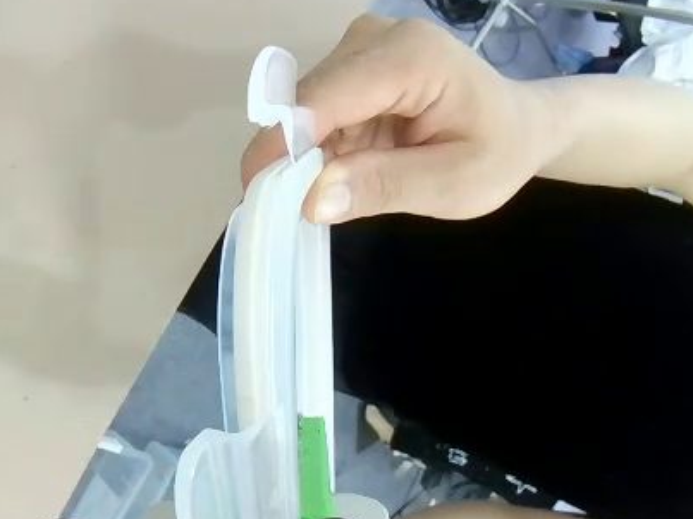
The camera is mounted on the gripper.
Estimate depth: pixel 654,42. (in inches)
Around 101.2 inches
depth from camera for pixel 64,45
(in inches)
Around 16.4 inches
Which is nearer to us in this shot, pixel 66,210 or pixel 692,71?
Pixel 66,210
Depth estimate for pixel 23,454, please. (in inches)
Around 19.0 inches
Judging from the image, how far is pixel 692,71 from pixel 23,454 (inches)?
Around 116.2 inches
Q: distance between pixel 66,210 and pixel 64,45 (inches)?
Around 5.2 inches
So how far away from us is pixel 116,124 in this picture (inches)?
Around 18.5 inches
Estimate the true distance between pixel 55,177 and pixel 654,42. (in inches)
Around 113.1 inches
